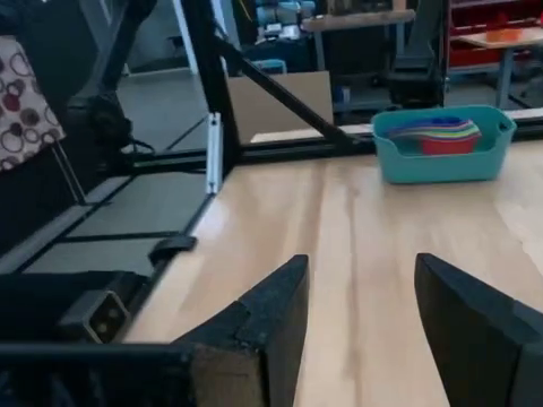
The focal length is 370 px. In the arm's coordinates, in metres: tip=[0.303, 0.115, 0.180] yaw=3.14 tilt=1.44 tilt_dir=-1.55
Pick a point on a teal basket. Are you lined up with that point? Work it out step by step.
Teal basket: pixel (410, 167)
Going straight down, the gripper lands: below the image
Error right in the image ≈ 0.087 m
Error up in the image ≈ 0.404 m
Image right, in the arm's axes = (cos(yaw), sin(yaw)) = (cos(3.14), sin(3.14)) = (-1.000, 0.002)
Image up, in the arm's axes = (-sin(yaw), cos(yaw)) = (-0.002, -1.000)
Move = error right * image right + error up * image up = 0.087 * (-1.000, 0.002) + 0.404 * (-0.002, -1.000) = (-0.088, -0.404) m
New position = tip + move = (0.303, 0.115) + (-0.088, -0.404) = (0.215, -0.289) m
Length of the move = sqrt((-0.088)^2 + (-0.404)^2) = 0.413 m
Lined up (within 0.02 m)? 0.413 >= 0.02, so no
